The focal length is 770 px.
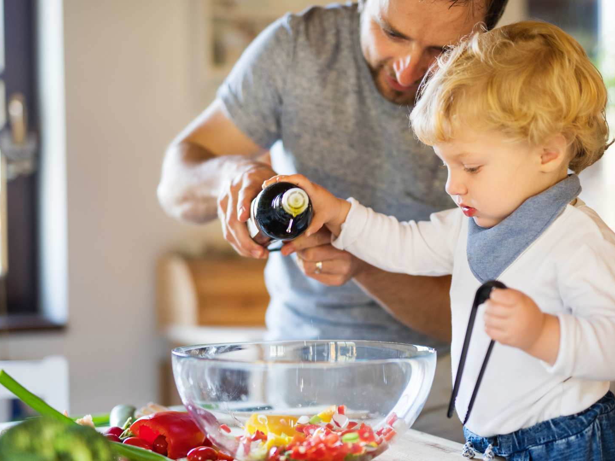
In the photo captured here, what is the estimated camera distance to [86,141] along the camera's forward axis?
2.59 m

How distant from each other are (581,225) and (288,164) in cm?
70

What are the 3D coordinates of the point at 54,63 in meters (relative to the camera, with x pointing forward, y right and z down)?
(2.60, -0.85, -0.56)

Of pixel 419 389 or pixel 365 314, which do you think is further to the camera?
pixel 365 314

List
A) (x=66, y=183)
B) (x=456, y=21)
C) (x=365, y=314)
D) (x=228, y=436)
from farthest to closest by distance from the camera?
(x=66, y=183)
(x=365, y=314)
(x=456, y=21)
(x=228, y=436)

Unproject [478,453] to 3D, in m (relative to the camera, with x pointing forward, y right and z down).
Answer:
(0.83, 0.19, 0.24)

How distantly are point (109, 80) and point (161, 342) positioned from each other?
0.92 meters

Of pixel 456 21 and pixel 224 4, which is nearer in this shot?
pixel 456 21

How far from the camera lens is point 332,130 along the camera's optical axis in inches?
53.6

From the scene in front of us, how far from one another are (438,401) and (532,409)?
48 cm

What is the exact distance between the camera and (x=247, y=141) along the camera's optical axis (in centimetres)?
140

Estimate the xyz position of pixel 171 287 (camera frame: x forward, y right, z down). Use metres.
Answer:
(2.59, -0.46, 0.19)

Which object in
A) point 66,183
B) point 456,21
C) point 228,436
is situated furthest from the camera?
point 66,183

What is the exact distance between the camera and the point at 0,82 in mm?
2677

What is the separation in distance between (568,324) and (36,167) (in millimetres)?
2388

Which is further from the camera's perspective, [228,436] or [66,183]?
[66,183]

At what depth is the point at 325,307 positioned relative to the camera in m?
1.37

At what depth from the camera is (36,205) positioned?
2768mm

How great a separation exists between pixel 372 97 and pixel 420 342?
442mm

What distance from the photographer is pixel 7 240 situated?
8.92 ft

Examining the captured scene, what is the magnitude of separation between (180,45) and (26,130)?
601 mm

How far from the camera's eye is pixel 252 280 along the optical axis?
8.25ft

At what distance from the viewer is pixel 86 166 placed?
2587 mm
